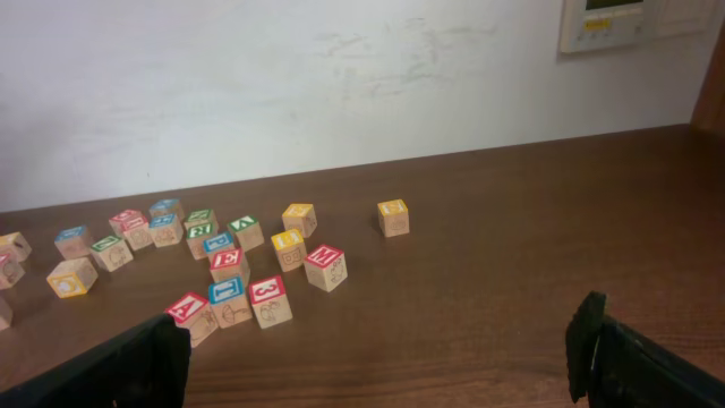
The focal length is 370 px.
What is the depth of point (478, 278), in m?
0.35
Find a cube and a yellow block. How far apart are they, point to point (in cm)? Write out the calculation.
Cube: at (230, 305), depth ~ 32.8 cm
Yellow block: at (286, 239), depth ~ 40.0 cm
Offset in the image plane ~ 6.3 cm
Depth offset = 40.0 - 32.8 = 7.2 cm
Straight-line distance = sqrt(offset in the image plane**2 + depth offset**2) = sqrt(6.3**2 + 7.2**2) = 9.6 cm
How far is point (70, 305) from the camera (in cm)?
39.6
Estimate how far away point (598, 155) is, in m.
0.55
